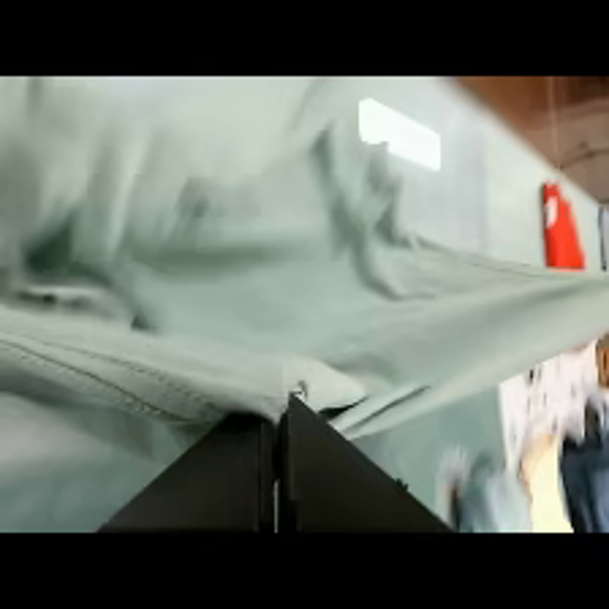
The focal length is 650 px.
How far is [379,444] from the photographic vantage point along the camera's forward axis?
0.634m

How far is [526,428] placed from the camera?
95.7 centimetres

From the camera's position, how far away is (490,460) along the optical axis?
0.838 metres

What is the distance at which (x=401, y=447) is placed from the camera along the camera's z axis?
66.6cm

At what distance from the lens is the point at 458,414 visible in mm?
781

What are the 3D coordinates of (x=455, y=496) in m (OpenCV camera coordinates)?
(0.196, 0.207, 0.745)

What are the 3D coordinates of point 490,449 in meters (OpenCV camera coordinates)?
(0.267, 0.174, 0.843)

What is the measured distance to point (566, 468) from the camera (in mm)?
1056

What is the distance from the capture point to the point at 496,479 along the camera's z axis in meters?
0.773

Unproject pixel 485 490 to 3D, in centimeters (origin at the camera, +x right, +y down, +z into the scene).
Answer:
(23.0, 20.1, 74.6)

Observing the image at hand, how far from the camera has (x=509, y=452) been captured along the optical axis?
894 mm

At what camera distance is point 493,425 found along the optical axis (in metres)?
0.863
